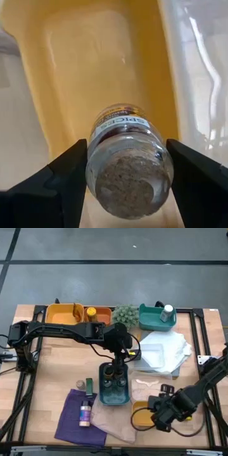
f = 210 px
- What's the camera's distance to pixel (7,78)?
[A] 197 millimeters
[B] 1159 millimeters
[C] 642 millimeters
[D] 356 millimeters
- [A] 197 millimeters
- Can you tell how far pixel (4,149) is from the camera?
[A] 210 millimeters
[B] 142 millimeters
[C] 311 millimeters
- [A] 210 millimeters
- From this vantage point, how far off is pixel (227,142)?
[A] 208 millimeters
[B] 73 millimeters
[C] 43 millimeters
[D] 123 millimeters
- [A] 208 millimeters
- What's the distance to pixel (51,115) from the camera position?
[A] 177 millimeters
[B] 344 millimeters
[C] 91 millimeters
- [A] 177 millimeters
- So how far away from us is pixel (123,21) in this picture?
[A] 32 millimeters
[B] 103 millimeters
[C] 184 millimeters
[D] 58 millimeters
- [C] 184 millimeters
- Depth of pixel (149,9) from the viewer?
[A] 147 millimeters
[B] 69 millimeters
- [A] 147 millimeters
